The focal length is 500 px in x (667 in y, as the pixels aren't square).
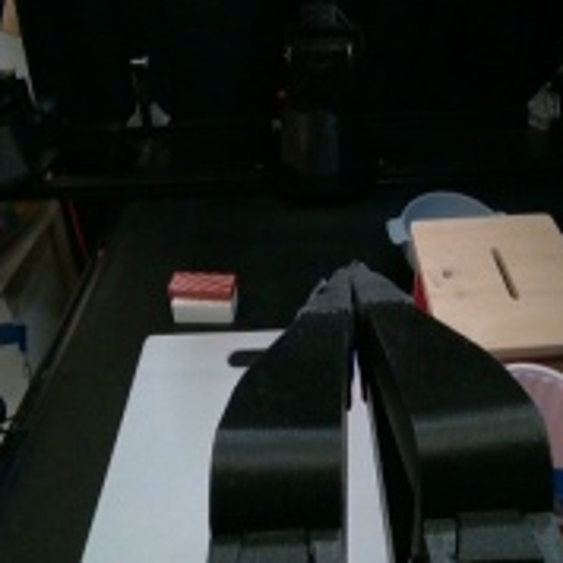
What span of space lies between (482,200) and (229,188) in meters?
0.404

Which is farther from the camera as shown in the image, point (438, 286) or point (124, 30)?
point (124, 30)

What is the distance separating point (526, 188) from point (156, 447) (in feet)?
2.076

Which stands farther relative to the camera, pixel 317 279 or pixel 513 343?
pixel 317 279

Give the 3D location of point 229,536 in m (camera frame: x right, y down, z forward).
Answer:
(-0.007, 0.027, 0.074)

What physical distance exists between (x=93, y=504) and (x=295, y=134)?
0.457 m

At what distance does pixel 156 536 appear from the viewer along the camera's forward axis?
0.429 meters

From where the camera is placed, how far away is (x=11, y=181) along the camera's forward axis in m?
0.775

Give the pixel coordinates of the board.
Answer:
(207, 463)

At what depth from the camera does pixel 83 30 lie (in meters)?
0.865

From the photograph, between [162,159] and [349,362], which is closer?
[349,362]

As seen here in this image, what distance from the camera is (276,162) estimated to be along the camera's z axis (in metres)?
0.838

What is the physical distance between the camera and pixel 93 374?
0.558m

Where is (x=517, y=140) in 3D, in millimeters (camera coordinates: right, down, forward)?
(435, -194, 865)

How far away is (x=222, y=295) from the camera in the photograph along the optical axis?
1.938 ft

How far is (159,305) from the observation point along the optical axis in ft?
2.067

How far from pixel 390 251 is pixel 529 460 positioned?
2.029ft

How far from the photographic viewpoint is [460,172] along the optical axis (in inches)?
31.08
